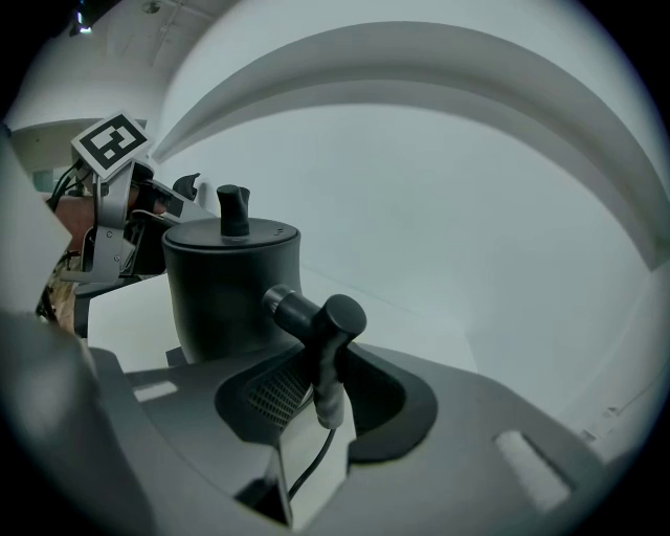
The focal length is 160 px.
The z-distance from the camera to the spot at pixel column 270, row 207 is 58.9 cm.
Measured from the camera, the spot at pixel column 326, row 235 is 51.2 cm away.
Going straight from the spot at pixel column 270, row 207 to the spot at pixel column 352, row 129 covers 40.7 cm.
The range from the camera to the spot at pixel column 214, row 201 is 78.1 cm.
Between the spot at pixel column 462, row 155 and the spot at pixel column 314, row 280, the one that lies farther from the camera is the spot at pixel column 314, row 280.
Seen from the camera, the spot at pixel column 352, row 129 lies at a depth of 38.1 cm.
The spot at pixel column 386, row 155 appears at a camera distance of 36.5 cm.
